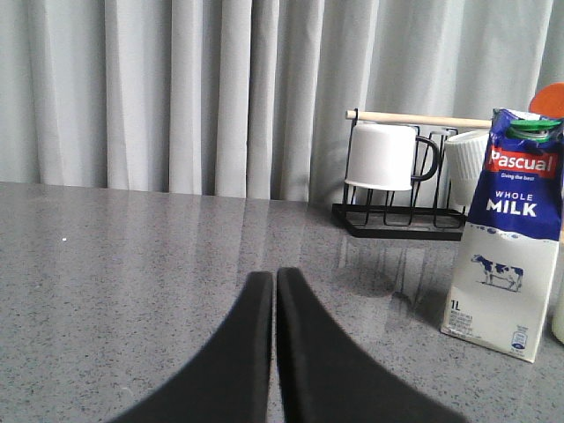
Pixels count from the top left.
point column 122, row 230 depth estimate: 58.0 cm.
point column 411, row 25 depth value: 75.4 cm.
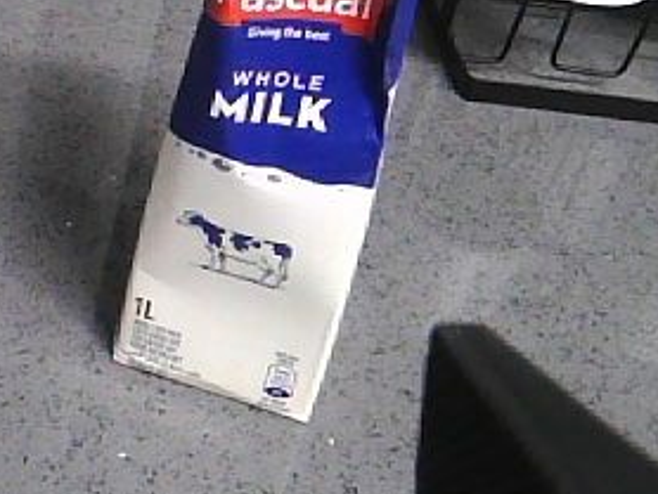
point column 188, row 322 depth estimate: 40.9 cm.
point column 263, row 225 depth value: 37.3 cm.
